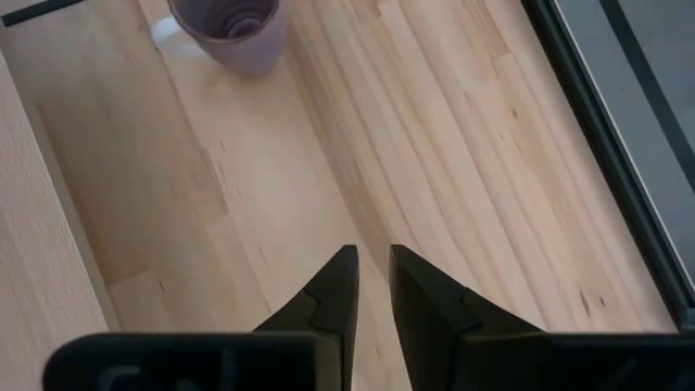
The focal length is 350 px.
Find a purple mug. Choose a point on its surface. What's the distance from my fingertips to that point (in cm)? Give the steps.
Where the fingertips would meet: at (378, 258), depth ≈ 10.9 cm
Purple mug: at (235, 27), depth ≈ 34.7 cm
Forward = object depth - fingertip depth = 34.7 - 10.9 = 23.8 cm
Right of the fingertips ≈ -12.0 cm
Down from the fingertips ≈ -18.9 cm
Distance = √(forward² + right² + down²) = √(23.8² + (-12.0)² + (-18.9)²) = 32.7 cm
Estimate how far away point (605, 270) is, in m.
0.379
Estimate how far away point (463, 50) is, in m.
0.388
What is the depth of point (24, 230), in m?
0.199
